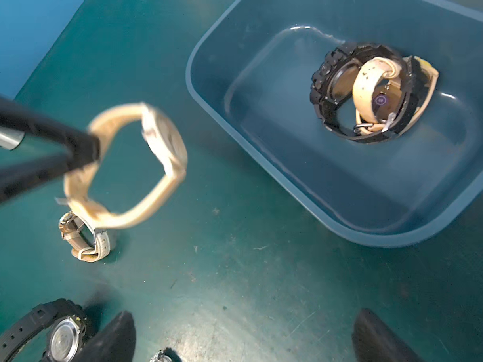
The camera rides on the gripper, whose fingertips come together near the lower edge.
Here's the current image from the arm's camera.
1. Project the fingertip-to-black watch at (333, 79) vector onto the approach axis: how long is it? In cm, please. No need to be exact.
18
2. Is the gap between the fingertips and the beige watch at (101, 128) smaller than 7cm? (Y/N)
N
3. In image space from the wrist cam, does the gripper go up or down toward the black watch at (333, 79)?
up
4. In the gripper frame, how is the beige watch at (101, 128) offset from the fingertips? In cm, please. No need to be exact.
8 to the left, 5 up, 8 forward
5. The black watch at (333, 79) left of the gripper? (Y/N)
N
